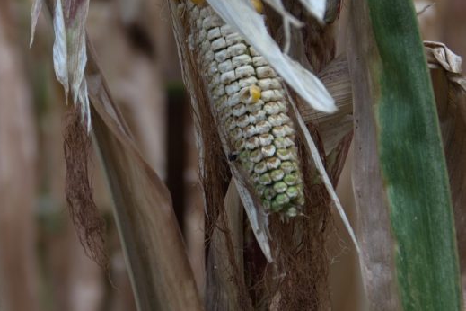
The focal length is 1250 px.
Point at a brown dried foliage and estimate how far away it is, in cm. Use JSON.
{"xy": [83, 188], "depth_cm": 73.0}
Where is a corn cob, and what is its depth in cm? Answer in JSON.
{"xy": [241, 98], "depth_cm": 63.7}
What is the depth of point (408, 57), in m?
0.638
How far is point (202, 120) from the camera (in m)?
0.691
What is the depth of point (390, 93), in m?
0.645
